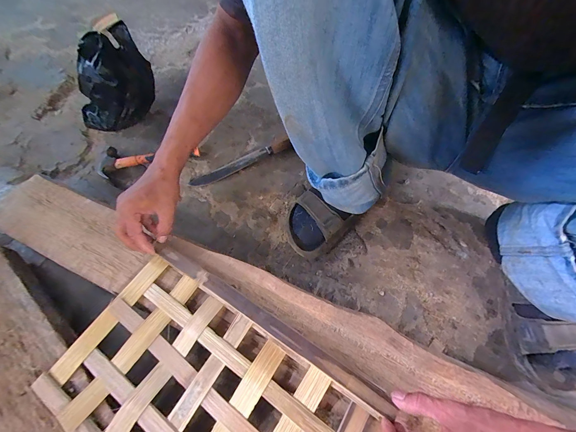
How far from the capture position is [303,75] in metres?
0.20

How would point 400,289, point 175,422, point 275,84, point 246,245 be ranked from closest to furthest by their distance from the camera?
point 275,84 < point 175,422 < point 400,289 < point 246,245

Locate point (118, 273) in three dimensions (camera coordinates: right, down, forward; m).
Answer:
(-0.260, 0.088, 0.400)

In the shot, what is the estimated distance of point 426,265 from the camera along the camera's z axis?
0.45 meters

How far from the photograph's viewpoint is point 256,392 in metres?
0.30

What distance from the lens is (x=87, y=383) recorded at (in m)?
0.33

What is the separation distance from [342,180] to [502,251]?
262 millimetres

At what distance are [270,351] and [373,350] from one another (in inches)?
5.12

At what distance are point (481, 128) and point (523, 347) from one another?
29.0 centimetres

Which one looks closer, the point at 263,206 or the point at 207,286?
the point at 207,286

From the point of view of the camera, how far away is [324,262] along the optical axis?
0.45m

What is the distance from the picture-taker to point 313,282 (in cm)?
43.2

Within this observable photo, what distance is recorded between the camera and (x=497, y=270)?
42.4 cm

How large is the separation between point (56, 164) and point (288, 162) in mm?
536

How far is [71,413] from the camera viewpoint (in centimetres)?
30.1

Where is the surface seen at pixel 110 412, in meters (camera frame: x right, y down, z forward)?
(-0.208, 0.231, 0.307)

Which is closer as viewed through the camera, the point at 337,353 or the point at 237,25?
the point at 337,353

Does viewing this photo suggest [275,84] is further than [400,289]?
No

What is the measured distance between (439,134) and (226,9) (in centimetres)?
30.5

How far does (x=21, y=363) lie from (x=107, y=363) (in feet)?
0.41

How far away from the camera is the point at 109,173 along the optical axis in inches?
22.29

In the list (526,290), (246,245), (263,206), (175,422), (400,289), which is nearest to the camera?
(175,422)

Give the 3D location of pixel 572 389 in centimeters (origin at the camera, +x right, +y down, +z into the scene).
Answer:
(34.7, 21.1, 31.9)
